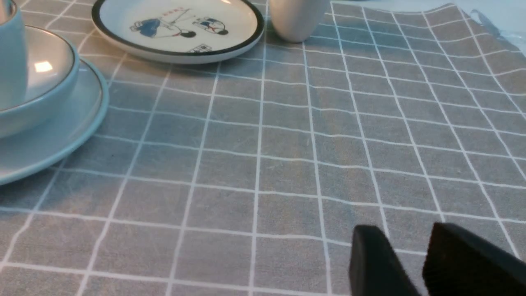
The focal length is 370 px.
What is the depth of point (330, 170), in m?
0.31
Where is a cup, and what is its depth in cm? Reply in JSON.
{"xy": [13, 49], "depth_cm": 25.1}
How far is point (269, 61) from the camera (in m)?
0.43
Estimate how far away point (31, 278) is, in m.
0.21
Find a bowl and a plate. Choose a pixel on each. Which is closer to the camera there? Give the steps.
Bowl: at (51, 52), depth ≈ 30.6 cm
Plate: at (170, 31), depth ≈ 43.3 cm
Compare the depths: 30.6 < 43.3
Closer to the camera: bowl
